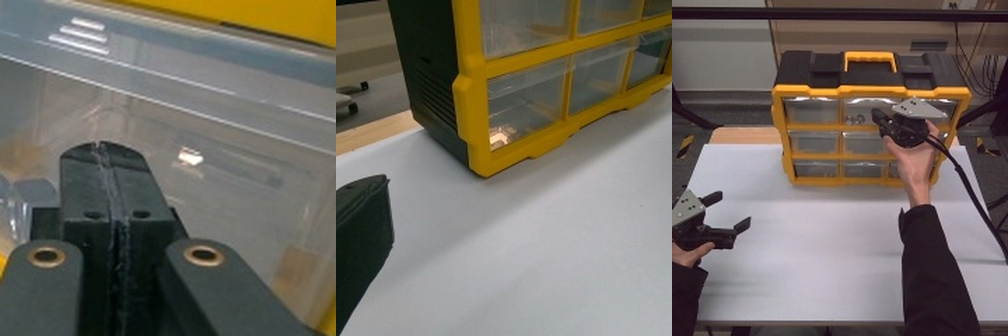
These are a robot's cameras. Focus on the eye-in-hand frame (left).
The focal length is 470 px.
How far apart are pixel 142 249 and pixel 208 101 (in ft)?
0.095

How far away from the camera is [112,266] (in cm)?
8.5

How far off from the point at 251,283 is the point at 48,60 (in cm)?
4.9

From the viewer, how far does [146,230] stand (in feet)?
0.276

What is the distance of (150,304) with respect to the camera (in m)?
0.087

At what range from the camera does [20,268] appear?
6.7 centimetres

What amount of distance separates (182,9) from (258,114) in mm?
26

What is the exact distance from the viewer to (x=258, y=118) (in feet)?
0.239

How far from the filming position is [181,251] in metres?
0.078

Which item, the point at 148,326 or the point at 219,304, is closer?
the point at 219,304

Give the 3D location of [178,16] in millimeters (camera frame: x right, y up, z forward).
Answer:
(2, 29, 89)

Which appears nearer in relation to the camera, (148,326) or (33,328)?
(33,328)

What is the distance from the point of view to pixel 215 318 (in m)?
0.064

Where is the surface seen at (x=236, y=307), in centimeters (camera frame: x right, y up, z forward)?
(0.9, -1.9, 6.7)

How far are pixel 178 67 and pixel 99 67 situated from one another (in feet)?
0.045

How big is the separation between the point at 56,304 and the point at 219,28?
2.18 inches

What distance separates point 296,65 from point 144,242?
4.0 centimetres

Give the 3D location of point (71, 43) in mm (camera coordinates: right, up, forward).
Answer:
(-17, 22, 79)

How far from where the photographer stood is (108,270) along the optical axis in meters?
0.084

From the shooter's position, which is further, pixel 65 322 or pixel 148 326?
pixel 148 326

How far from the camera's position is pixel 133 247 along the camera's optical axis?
84mm
